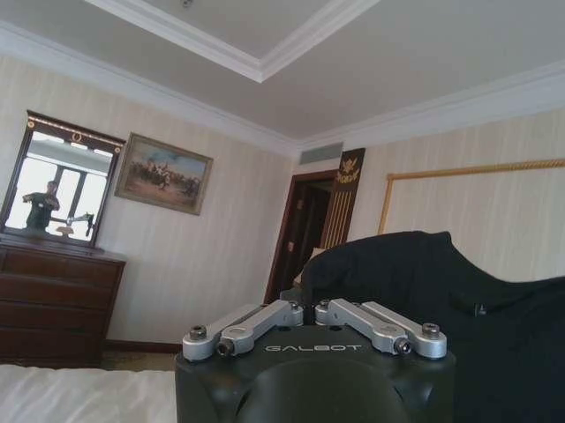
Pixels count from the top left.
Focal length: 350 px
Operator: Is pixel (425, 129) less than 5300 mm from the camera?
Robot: yes
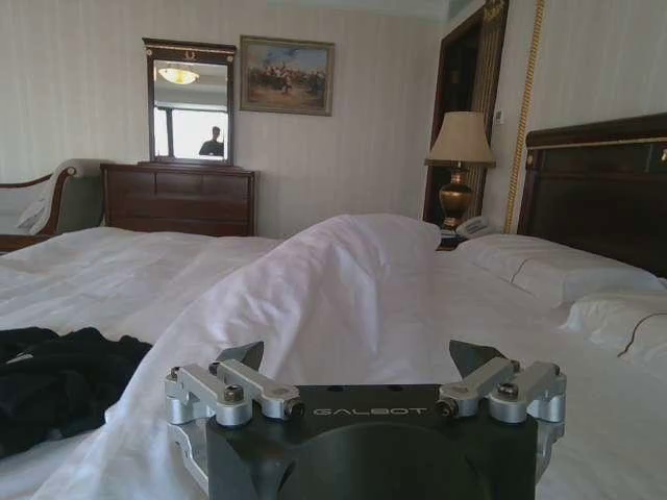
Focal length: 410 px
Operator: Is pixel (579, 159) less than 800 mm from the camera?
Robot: no
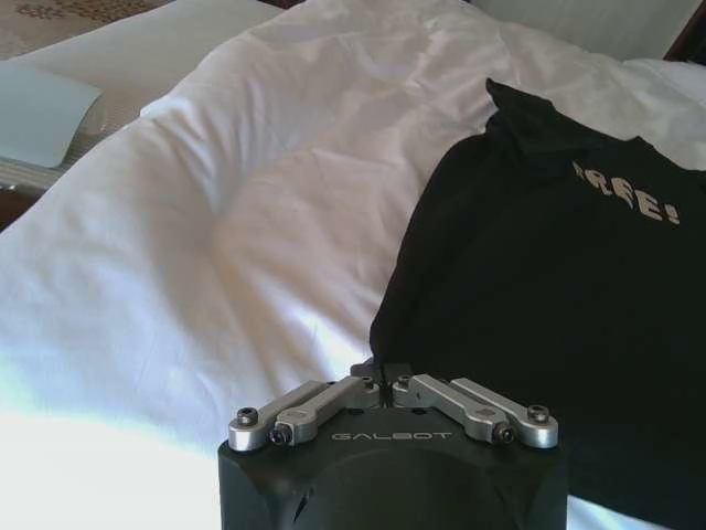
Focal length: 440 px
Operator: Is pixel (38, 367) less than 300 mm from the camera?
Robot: yes
